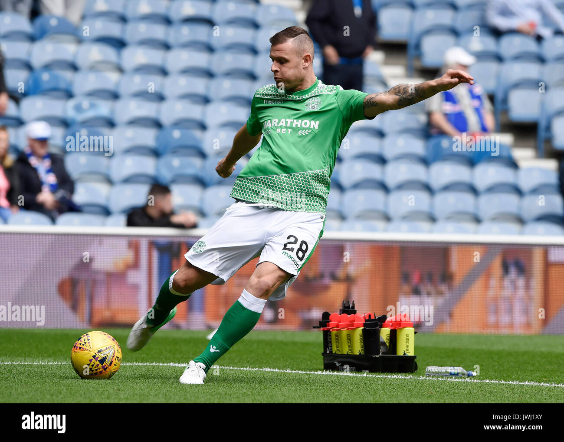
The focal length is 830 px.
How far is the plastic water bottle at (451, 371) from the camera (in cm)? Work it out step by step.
Opposite edges: (425, 371), (476, 372)
Physical span ≈ 35.9 cm
Span in pixels = sqrt((476 - 425)^2 + (372 - 371)^2) = 51 px
Distance from the camera = focal length * physical span / span in pixels = 830 * 35.9 / 51 = 584.3 cm
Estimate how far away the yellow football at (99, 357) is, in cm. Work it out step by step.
Opposite edges: (70, 354), (122, 354)
Physical span ≈ 30.3 cm
Span in pixels = 122 - 70 = 52 px
Distance from the camera = focal length * physical span / span in pixels = 830 * 30.3 / 52 = 483.6 cm
